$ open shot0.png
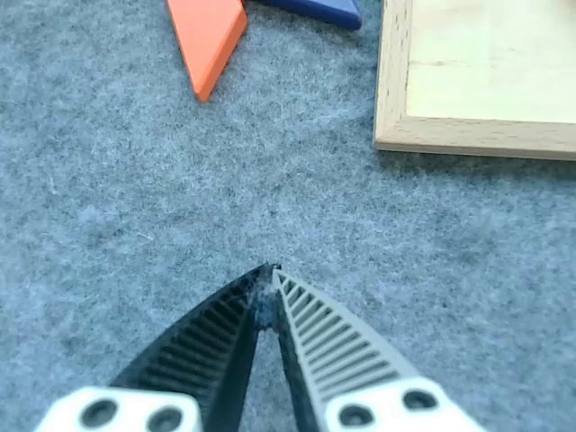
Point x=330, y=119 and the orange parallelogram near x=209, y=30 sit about 5.1 centimetres from each other.
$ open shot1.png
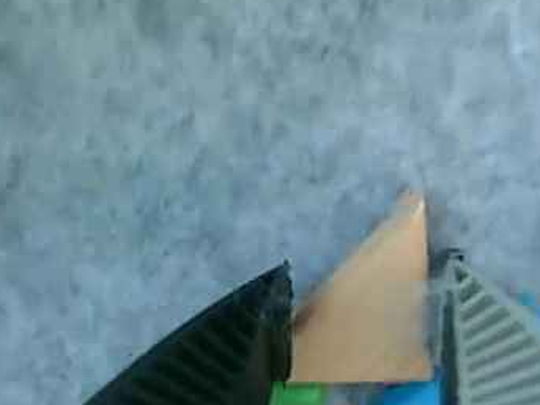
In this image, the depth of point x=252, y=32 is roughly 11.1 centimetres.
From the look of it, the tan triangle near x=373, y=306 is 11.6 centimetres from the camera.
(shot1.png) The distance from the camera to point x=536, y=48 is 10.4 centimetres.
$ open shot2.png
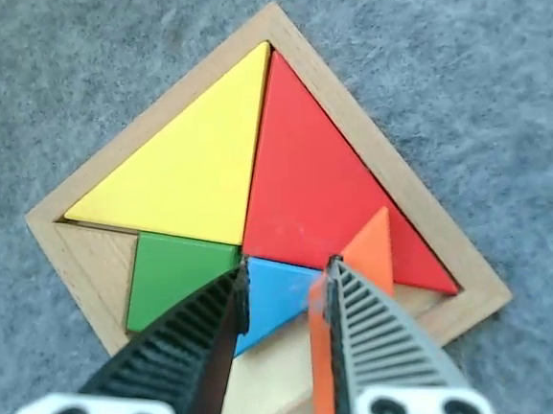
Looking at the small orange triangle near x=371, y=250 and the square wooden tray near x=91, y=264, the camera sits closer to the small orange triangle.
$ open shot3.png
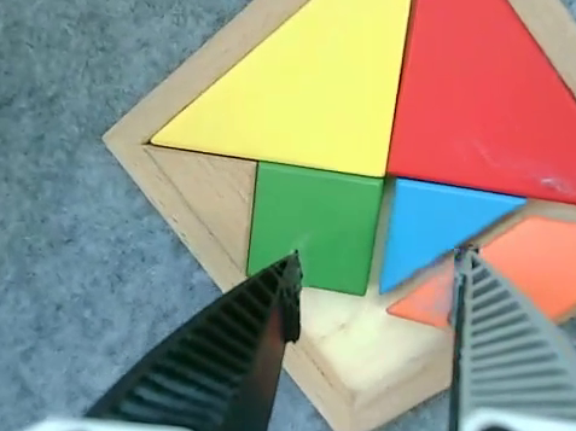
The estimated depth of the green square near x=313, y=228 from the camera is 15.3 centimetres.
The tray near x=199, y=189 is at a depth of 15.8 centimetres.
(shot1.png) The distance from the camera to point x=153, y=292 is 13.1 centimetres.
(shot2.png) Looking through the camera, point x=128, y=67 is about 16.1 centimetres away.
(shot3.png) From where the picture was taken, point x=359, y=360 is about 16.8 centimetres away.
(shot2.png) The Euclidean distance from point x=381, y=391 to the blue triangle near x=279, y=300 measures 6.8 centimetres.
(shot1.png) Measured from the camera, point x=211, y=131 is 11.8 centimetres away.
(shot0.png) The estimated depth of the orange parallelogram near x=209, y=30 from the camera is 13.7 centimetres.
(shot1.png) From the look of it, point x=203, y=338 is 10.7 centimetres from the camera.
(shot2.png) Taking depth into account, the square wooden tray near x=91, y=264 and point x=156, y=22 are 9.1 centimetres apart.
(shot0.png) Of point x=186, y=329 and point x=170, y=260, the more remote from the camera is point x=170, y=260.
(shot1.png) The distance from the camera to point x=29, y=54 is 11.8 centimetres.
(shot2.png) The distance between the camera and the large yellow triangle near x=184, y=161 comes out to 14.7 centimetres.
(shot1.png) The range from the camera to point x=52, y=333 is 13.8 centimetres.
